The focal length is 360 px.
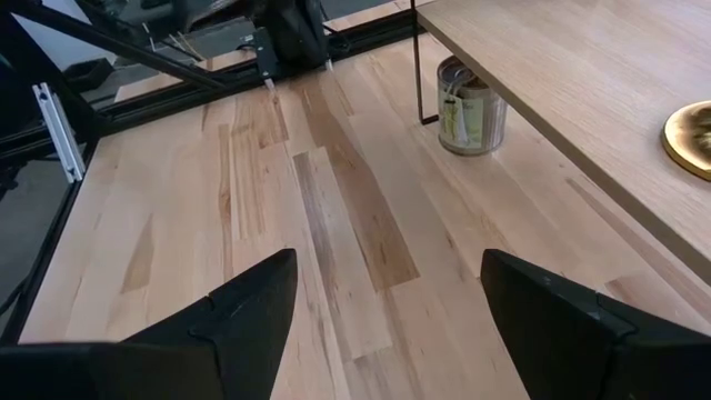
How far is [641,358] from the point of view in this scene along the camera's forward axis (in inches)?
2.14

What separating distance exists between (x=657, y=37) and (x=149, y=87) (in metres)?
0.797

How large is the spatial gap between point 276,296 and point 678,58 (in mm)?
304

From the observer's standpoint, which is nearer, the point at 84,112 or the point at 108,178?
the point at 108,178

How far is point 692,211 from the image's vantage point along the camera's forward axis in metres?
0.166

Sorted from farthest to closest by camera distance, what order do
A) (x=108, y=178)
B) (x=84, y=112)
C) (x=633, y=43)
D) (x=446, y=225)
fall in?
1. (x=84, y=112)
2. (x=108, y=178)
3. (x=446, y=225)
4. (x=633, y=43)

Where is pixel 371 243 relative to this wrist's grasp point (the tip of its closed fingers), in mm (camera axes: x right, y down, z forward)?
(-2, 25, 260)

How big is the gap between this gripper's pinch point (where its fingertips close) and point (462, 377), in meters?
0.210

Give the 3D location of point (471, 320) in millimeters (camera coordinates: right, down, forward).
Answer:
(90, 99, 299)

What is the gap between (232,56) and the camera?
73.9 cm

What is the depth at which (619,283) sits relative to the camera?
0.971 feet

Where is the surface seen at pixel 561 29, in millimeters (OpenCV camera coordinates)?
(162, -140, 292)

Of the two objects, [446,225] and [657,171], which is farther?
[446,225]

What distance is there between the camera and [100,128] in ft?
2.036

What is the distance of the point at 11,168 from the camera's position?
2.000 ft

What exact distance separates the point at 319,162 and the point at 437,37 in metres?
0.208

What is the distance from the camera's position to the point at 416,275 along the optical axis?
0.337 metres

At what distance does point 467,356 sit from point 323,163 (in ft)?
0.928

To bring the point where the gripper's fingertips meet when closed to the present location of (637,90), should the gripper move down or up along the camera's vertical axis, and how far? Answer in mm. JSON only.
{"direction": "up", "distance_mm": 89}

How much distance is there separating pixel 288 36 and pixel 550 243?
0.502 metres

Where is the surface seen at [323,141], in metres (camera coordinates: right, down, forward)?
(-0.054, -0.082, 0.498)

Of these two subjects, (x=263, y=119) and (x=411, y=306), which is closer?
(x=411, y=306)

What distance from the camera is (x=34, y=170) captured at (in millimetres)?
598

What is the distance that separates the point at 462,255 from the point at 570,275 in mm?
91

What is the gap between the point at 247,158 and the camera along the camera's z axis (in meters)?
0.506

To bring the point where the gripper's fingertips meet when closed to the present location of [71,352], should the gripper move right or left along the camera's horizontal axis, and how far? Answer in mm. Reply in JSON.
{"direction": "left", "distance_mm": 38}

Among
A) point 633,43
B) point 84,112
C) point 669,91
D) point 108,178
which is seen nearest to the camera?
point 669,91
